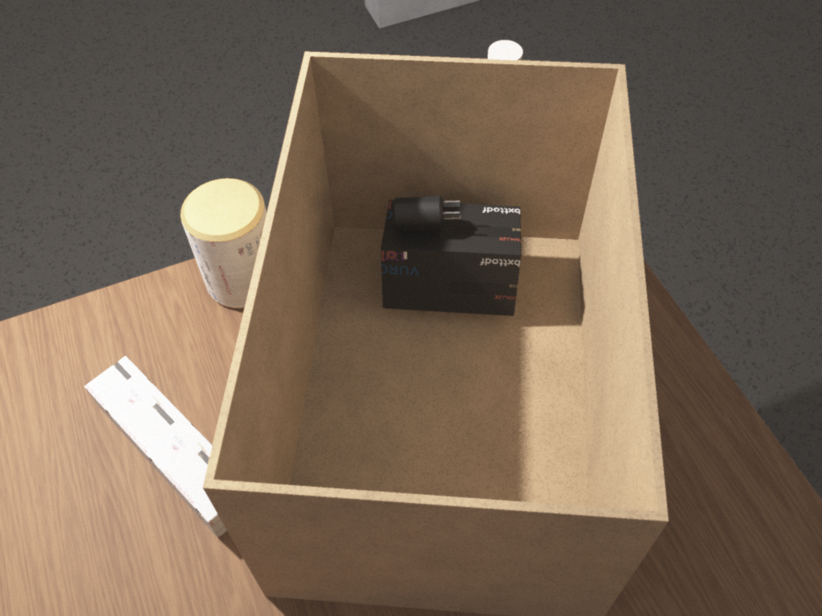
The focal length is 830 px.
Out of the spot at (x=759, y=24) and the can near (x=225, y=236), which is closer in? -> can near (x=225, y=236)
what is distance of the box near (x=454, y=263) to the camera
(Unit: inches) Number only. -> 29.1
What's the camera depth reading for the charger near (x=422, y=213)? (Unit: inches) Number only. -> 28.5
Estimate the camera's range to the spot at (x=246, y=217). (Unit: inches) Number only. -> 28.7
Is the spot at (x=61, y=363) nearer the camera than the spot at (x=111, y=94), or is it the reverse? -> spot at (x=61, y=363)
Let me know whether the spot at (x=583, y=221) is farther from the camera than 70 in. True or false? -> false
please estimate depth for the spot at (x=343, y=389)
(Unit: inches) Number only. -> 29.6
